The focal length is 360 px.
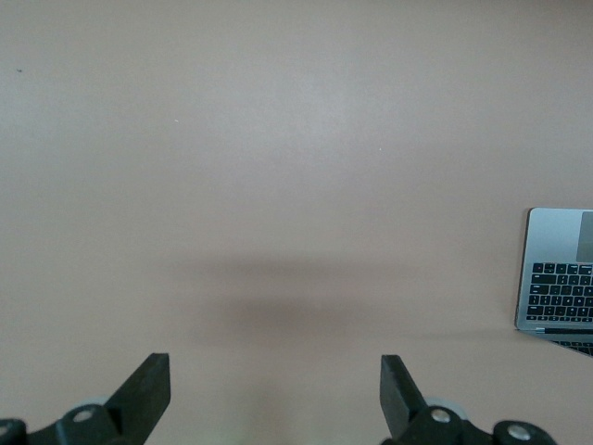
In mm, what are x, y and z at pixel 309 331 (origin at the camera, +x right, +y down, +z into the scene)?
(18, 180, 617)

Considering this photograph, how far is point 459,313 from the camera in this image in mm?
610

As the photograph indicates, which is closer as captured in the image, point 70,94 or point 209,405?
point 70,94

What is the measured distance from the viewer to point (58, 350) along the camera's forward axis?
62.9cm

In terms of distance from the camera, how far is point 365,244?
0.596m

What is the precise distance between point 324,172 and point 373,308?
0.243 m

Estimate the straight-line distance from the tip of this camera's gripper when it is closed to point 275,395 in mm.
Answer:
528

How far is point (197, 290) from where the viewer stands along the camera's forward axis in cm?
61.0

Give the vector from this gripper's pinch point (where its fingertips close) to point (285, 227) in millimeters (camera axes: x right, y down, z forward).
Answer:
(-12, -61, 430)

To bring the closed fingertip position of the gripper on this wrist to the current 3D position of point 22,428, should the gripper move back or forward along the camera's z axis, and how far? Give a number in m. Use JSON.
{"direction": "back", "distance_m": 0.067}

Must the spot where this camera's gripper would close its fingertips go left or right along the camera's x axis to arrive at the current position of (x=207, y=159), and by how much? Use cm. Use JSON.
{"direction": "left", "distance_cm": 13.9}

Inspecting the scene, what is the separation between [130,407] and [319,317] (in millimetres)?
515

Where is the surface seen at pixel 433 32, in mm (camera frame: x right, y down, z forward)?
(207, -299, 550)

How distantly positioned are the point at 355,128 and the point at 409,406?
508mm

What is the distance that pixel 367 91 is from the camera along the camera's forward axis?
1.848 ft

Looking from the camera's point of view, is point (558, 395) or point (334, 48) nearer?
point (334, 48)

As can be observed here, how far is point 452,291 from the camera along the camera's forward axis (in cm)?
60.5

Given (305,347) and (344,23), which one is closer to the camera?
(344,23)

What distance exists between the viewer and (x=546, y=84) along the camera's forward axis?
0.559 meters

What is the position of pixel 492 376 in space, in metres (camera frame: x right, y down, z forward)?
(0.338, 0.263, 0.624)

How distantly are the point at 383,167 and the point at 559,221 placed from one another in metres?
0.303

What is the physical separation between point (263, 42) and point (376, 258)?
38.8 centimetres

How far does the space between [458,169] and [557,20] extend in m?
0.263

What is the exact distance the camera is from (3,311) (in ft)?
2.037

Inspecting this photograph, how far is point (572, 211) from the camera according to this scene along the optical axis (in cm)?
58.1
